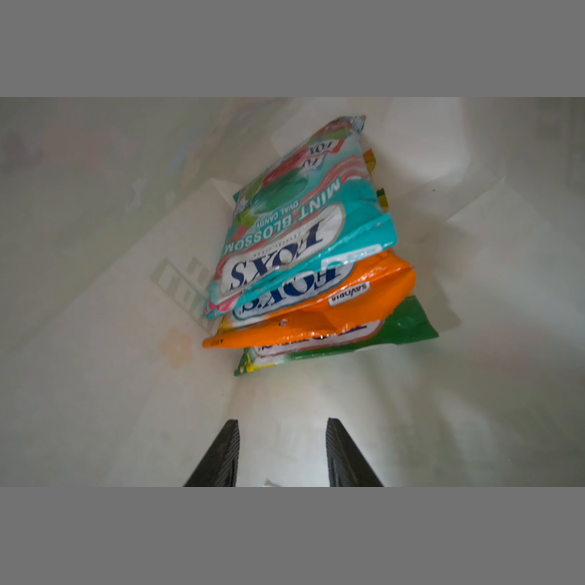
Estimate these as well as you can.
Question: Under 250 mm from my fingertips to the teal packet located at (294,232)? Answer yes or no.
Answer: Yes

